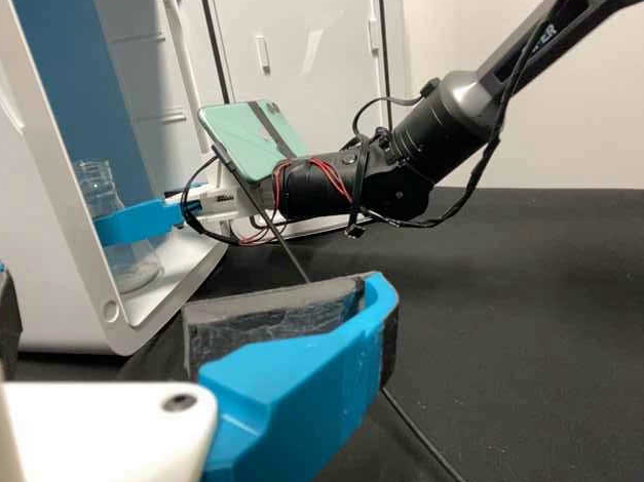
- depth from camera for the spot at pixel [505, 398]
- 325 mm
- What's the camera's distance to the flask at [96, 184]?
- 463 mm
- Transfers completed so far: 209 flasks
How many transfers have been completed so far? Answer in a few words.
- 209 flasks
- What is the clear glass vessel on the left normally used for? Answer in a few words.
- Holding and mixing liquids
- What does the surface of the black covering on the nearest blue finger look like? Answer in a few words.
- Wrinkled and slightly shiny
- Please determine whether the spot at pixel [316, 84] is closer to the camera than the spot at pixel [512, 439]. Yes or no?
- no
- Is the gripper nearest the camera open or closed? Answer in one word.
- Open
